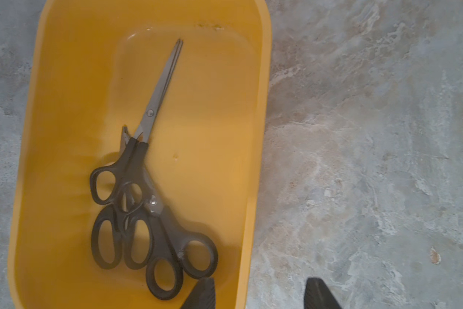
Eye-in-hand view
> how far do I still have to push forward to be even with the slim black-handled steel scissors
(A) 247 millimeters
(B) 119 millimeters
B
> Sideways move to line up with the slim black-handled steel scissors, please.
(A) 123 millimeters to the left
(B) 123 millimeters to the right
A
